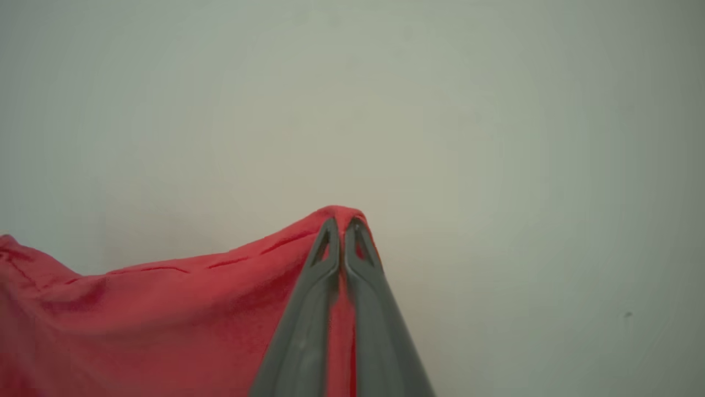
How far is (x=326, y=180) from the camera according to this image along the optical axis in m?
0.276

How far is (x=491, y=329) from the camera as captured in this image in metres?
0.267

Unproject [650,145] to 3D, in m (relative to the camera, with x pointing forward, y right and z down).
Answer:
(0.207, 0.241, -0.059)

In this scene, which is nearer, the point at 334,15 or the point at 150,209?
the point at 334,15

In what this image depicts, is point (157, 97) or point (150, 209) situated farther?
point (150, 209)

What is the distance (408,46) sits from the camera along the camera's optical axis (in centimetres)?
25.2

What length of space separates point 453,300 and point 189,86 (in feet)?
1.190

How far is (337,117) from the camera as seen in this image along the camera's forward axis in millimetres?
260

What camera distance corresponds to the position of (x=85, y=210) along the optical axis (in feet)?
1.221

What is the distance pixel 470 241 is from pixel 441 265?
0.118 feet

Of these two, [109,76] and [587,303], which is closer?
[587,303]

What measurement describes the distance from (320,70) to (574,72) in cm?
21.6

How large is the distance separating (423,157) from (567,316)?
0.202m

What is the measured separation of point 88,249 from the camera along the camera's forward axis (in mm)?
386

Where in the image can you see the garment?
(164, 308)

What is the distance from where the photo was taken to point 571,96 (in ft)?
0.704

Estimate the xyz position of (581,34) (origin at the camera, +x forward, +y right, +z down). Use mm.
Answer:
(204, 181, -146)

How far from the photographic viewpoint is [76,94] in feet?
1.289
